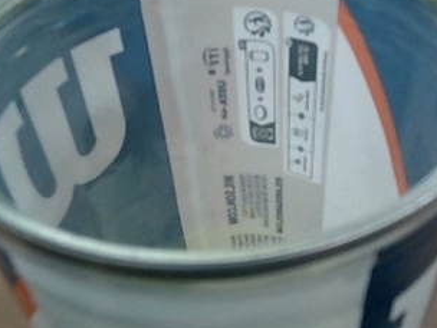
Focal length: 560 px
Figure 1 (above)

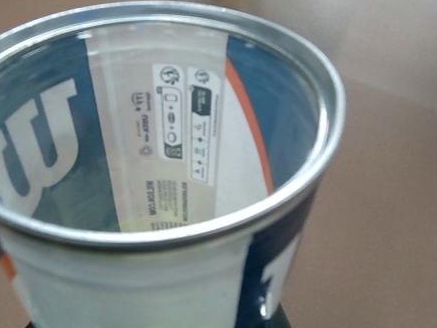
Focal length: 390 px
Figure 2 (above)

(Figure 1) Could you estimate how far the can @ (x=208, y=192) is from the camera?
Its depth is about 186 mm.
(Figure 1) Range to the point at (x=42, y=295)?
Maybe 85 mm.
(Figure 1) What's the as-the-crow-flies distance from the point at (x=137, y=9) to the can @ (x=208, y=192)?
I get 64 mm.
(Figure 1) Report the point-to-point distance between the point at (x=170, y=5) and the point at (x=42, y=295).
The distance is about 91 mm.
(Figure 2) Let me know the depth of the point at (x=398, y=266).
About 304 mm.
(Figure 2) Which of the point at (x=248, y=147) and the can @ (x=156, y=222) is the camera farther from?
The can @ (x=156, y=222) is farther.
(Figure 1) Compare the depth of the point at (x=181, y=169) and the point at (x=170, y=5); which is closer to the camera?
the point at (x=170, y=5)
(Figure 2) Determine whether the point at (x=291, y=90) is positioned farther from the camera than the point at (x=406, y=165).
No.
